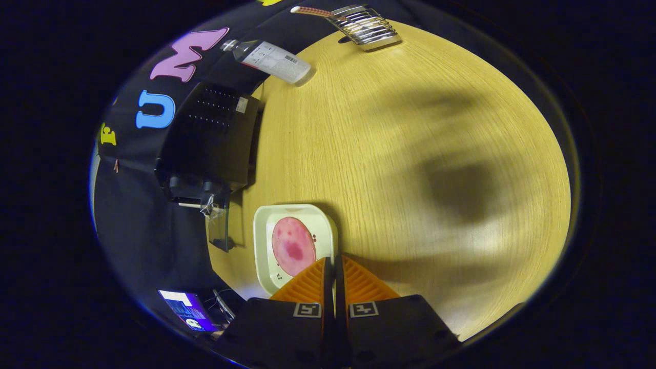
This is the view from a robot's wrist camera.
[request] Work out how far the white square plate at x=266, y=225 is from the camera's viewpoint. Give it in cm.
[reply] 23.0 cm.
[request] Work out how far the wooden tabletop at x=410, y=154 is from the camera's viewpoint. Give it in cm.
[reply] 12.8 cm.
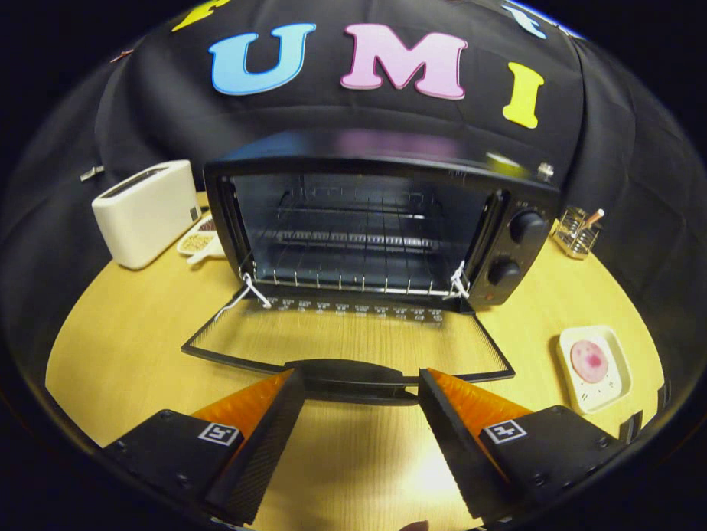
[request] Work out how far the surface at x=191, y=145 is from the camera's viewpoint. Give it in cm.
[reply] 59.4 cm.
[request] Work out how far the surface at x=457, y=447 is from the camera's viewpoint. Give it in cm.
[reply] 6.3 cm.
